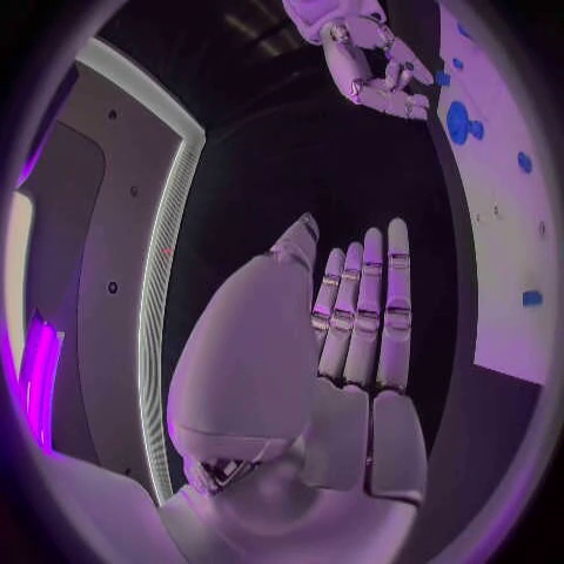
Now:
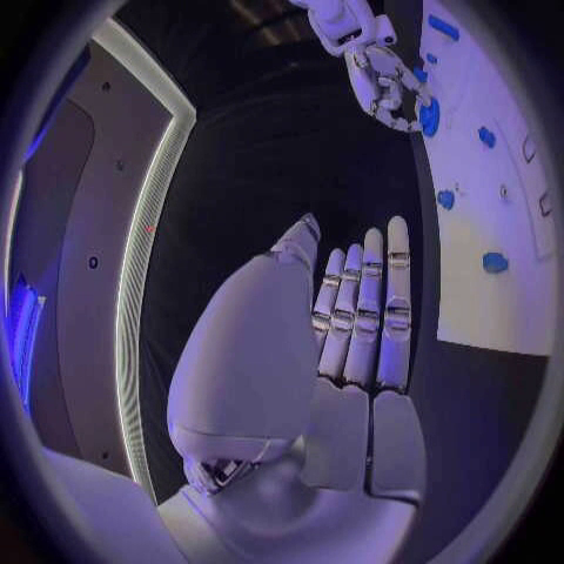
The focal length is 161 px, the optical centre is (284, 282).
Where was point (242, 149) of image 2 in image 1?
[255, 165]
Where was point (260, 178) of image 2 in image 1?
[276, 194]
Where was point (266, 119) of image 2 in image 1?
[276, 132]
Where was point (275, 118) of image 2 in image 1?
[286, 129]
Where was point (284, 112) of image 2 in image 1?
[295, 122]
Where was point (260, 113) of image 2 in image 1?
[269, 126]
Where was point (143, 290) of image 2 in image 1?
[164, 312]
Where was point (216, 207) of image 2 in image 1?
[233, 227]
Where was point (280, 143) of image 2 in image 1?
[293, 156]
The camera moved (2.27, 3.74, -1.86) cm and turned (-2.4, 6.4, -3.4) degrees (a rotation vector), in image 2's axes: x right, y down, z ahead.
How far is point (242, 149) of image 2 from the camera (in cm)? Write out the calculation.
Same point in image 1: (255, 165)
Lens distortion: too large to triangulate
Estimated depth ≈ 82.5 cm
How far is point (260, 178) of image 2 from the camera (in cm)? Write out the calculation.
Same point in image 1: (276, 194)
Lens distortion: too large to triangulate
Estimated depth ≈ 71.8 cm
